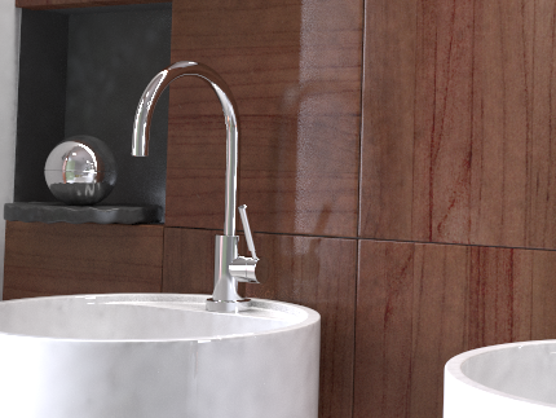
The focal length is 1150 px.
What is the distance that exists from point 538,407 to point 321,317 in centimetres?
63

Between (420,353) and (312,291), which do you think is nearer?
(420,353)

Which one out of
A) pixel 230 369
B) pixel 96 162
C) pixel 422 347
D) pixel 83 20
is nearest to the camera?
pixel 230 369

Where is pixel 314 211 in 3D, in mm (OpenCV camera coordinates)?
(47, 3, 1474)

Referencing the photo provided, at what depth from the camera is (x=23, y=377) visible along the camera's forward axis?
3.88 ft

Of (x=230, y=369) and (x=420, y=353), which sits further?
(x=420, y=353)

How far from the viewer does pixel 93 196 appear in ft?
5.48

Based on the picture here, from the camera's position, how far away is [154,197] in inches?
70.4

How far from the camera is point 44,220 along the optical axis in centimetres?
161

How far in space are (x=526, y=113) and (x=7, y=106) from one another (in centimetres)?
86

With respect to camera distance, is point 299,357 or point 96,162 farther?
point 96,162

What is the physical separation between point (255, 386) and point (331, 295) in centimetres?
27

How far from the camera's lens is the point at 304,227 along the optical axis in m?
1.48

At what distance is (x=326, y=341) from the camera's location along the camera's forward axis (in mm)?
1467

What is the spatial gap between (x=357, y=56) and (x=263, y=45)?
0.15 meters

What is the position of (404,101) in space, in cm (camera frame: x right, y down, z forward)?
(15, -13, 139)

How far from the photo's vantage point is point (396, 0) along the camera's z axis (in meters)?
1.40

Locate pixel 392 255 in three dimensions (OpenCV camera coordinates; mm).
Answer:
(140, 57, 1407)

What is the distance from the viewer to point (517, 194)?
1.31 meters

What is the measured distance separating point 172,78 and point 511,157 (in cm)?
41

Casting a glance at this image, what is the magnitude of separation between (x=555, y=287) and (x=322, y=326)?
0.32m

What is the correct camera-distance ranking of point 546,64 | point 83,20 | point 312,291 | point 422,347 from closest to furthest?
point 546,64, point 422,347, point 312,291, point 83,20

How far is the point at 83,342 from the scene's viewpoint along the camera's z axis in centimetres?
117
